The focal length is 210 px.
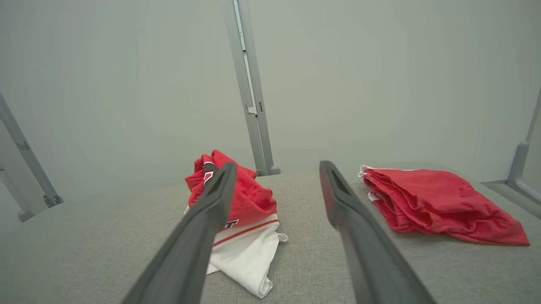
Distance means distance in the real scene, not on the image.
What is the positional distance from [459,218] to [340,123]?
0.417 m

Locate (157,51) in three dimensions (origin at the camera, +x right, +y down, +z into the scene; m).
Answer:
(-0.343, -0.305, 0.625)

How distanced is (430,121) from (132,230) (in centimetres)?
81.9

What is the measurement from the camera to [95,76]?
2.179 feet

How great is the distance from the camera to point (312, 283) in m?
0.232

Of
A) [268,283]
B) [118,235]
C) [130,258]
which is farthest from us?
[118,235]

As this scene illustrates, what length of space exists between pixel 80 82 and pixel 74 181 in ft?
1.346

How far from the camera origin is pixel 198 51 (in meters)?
0.615

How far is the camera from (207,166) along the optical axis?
281 millimetres

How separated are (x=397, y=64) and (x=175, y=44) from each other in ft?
2.133

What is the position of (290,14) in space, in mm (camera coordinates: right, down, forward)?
(58, -380, 569)

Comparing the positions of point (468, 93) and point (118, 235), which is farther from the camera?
point (468, 93)

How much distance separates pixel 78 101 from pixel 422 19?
3.610ft

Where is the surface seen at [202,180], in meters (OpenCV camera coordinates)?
(-0.095, 0.041, 0.296)

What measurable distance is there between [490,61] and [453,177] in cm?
50.5

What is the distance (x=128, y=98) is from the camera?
0.676 meters

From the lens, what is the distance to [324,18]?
1.844ft

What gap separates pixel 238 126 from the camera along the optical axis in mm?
660

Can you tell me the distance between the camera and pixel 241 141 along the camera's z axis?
2.203 ft

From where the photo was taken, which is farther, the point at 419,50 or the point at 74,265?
the point at 419,50

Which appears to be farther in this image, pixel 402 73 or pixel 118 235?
pixel 402 73

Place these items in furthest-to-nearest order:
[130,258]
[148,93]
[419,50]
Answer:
[148,93] > [419,50] > [130,258]

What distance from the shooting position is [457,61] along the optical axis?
0.569m
